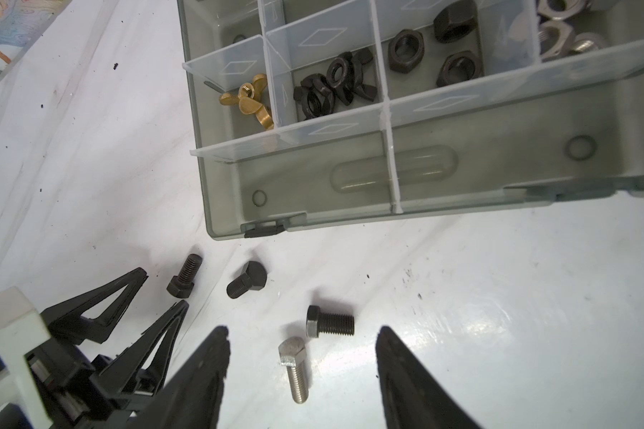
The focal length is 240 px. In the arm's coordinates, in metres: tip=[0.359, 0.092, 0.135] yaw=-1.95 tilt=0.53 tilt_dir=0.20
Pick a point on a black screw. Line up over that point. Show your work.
Black screw: pixel (181, 285)
Spot straight below the gripper: (346, 264)
Error right in the image: about -0.168 m
Error up in the image: about -0.032 m
Image right, in the arm's axes = (cos(yaw), sin(yaw)) = (cos(-1.95), sin(-1.95)) = (-0.370, -0.929)
Image up, in the arm's axes = (-sin(yaw), cos(yaw)) = (0.929, -0.370)
Move = error right * image right + error up * image up = -0.168 * (-0.370, -0.929) + (-0.032) * (0.929, -0.370) = (0.032, 0.168) m
Target = tip + move = (0.359, 0.092) + (0.032, 0.168) = (0.391, 0.260) m
Length of the move = sqrt(0.032^2 + 0.168^2) = 0.171 m
Lined up already (within 0.02 m)? 0.171 >= 0.02, so no
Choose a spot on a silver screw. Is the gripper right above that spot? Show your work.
Silver screw: pixel (291, 349)
Spot straight below the gripper: (346, 264)
Error right in the image: about -0.045 m
Error up in the image: about -0.073 m
Image right, in the arm's axes = (cos(yaw), sin(yaw)) = (cos(-1.95), sin(-1.95)) = (-0.370, -0.929)
Image up, in the arm's axes = (-sin(yaw), cos(yaw)) = (0.929, -0.370)
Move = error right * image right + error up * image up = -0.045 * (-0.370, -0.929) + (-0.073) * (0.929, -0.370) = (-0.051, 0.069) m
Target = tip + move = (0.359, 0.092) + (-0.051, 0.069) = (0.308, 0.161) m
Length of the move = sqrt((-0.051)^2 + 0.069^2) = 0.086 m
Lined up (within 0.02 m)? 0.086 >= 0.02, so no
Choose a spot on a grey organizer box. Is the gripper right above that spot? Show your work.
Grey organizer box: pixel (460, 148)
Spot straight below the gripper: (346, 264)
Error right in the image: about 0.087 m
Error up in the image: about 0.091 m
Image right, in the arm's axes = (cos(yaw), sin(yaw)) = (cos(-1.95), sin(-1.95)) = (-0.370, -0.929)
Image up, in the arm's axes = (-sin(yaw), cos(yaw)) = (0.929, -0.370)
Move = error right * image right + error up * image up = 0.087 * (-0.370, -0.929) + 0.091 * (0.929, -0.370) = (0.052, -0.114) m
Target = tip + move = (0.359, 0.092) + (0.052, -0.114) = (0.411, -0.022) m
Length of the move = sqrt(0.052^2 + (-0.114)^2) = 0.125 m
Lined up (within 0.02 m)? 0.125 >= 0.02, so no
